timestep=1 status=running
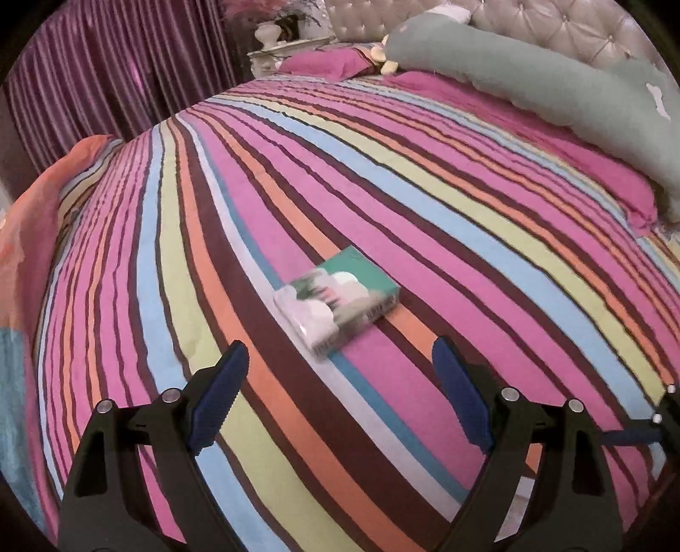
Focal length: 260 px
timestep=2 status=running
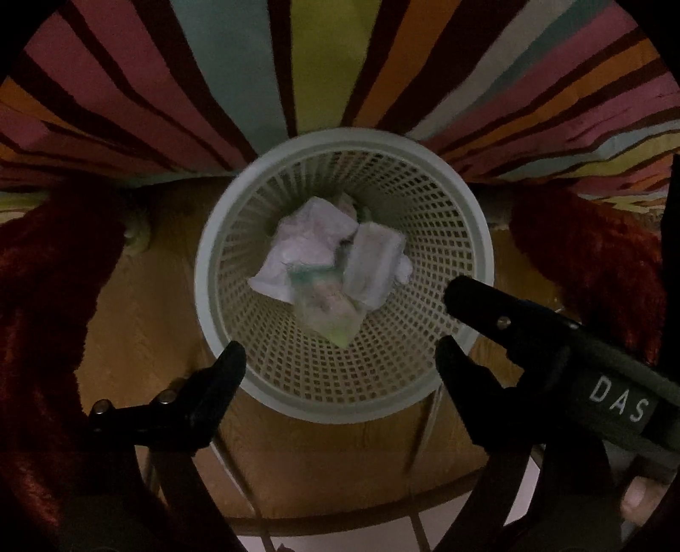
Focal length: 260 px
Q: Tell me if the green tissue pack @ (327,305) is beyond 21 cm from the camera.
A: Yes
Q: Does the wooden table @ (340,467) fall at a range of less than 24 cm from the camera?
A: No
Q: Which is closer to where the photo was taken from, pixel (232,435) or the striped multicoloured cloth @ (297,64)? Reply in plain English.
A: Between pixel (232,435) and the striped multicoloured cloth @ (297,64), the lens is nearest to the striped multicoloured cloth @ (297,64).
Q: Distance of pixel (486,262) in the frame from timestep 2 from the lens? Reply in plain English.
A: Looking through the camera, pixel (486,262) in the frame from timestep 2 is about 20.9 cm away.
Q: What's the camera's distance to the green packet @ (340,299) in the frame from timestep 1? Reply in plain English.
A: The distance from the camera to the green packet @ (340,299) in the frame from timestep 1 is 16.1 cm.
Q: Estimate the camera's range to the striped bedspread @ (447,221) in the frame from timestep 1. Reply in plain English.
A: The distance between the lens and the striped bedspread @ (447,221) in the frame from timestep 1 is 22.3 cm.
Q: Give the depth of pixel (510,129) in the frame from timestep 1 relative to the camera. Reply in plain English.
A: The distance from the camera to pixel (510,129) in the frame from timestep 1 is 35.9 cm.
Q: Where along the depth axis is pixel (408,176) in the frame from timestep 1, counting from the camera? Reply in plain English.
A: The camera is separated from pixel (408,176) in the frame from timestep 1 by 27.1 cm.
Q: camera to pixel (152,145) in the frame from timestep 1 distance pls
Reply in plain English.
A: As far as I can tell, pixel (152,145) in the frame from timestep 1 is 55.1 cm from the camera.
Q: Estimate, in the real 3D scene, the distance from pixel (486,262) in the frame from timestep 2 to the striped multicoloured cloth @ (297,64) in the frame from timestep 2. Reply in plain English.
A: The actual distance between pixel (486,262) in the frame from timestep 2 and the striped multicoloured cloth @ (297,64) in the frame from timestep 2 is close to 21.0 cm.
